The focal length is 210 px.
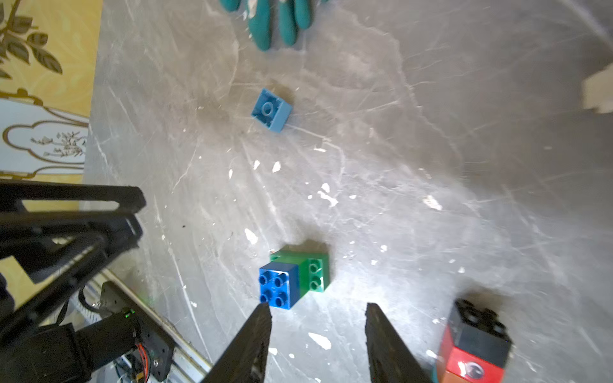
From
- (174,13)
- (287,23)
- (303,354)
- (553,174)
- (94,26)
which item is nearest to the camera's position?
(553,174)

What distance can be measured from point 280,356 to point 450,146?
0.283 m

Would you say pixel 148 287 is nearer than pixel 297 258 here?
No

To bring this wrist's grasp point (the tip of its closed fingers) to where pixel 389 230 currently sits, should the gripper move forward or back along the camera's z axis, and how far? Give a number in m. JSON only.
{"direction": "forward", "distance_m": 0.113}

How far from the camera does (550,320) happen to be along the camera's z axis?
0.537 feet

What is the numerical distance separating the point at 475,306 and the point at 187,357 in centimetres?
38.6

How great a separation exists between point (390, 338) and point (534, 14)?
0.241 metres

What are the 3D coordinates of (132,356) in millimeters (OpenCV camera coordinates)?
(-306, 258, 364)

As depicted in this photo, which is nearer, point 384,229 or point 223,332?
point 384,229

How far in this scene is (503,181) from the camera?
173 mm

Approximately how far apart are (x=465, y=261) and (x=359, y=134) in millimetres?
141

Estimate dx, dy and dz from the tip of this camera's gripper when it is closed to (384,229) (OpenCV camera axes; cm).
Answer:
(6.8, -1.7, 11.4)

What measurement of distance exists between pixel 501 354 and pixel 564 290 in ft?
0.230

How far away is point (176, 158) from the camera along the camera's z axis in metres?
0.327

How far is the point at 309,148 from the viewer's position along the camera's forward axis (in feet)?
0.782

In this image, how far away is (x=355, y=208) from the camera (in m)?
0.220

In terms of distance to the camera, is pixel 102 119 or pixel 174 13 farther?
pixel 102 119

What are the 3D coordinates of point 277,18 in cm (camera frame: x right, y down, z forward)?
(-4.2, -19.0, 25.1)

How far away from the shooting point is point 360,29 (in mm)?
214

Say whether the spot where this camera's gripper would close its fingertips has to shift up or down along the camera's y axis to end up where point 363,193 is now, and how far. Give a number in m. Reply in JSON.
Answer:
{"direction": "up", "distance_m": 0.050}

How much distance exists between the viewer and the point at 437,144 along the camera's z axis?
0.624ft

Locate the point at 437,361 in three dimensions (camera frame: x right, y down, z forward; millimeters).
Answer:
(110, 141, 192)

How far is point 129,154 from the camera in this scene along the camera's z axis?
0.376 meters

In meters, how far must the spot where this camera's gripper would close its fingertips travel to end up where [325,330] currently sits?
0.168

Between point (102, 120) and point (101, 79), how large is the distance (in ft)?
0.229

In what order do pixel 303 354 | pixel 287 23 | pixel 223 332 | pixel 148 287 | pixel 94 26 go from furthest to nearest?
pixel 94 26 → pixel 148 287 → pixel 223 332 → pixel 303 354 → pixel 287 23

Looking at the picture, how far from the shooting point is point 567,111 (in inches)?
6.20
